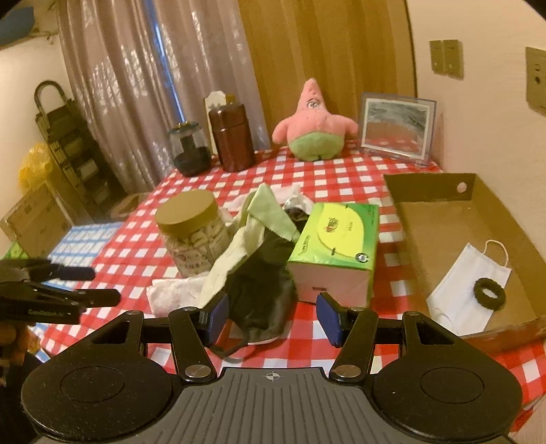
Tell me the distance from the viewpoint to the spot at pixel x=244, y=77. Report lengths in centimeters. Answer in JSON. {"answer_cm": 139}
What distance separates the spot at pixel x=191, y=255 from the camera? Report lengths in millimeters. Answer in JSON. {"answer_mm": 337}
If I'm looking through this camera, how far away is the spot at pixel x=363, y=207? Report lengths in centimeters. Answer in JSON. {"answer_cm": 33}
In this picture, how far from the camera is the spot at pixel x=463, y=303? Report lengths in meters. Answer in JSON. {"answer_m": 0.26}
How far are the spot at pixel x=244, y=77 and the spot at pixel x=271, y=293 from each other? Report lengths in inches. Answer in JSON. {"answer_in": 60}
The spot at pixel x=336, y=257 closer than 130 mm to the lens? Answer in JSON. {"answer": false}
